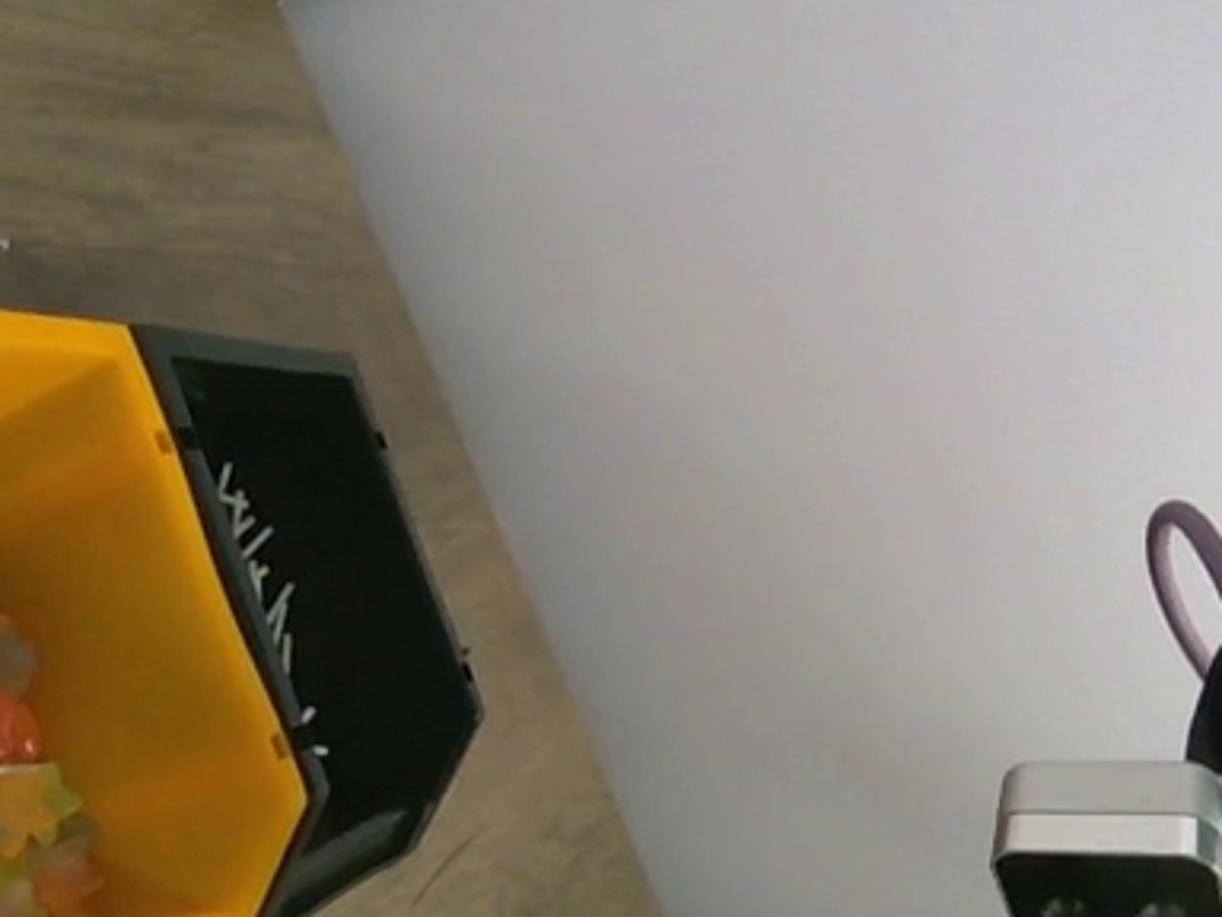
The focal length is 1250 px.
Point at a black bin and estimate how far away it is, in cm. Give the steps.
Pixel: (284, 450)
Endpoints: (278, 350), (372, 870)
Size in pixels = √((372 − 278)² + (870 − 350)²) = 528 px
Actual size ≈ 18.0 cm
Depth = focal length × actual size ÷ size in pixels = 1250 × 18.0 ÷ 528 = 42.6 cm
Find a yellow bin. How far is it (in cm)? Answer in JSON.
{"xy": [30, 412], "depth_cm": 33.9}
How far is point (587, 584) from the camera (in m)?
0.771
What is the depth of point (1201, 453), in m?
0.666
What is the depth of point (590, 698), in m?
0.784
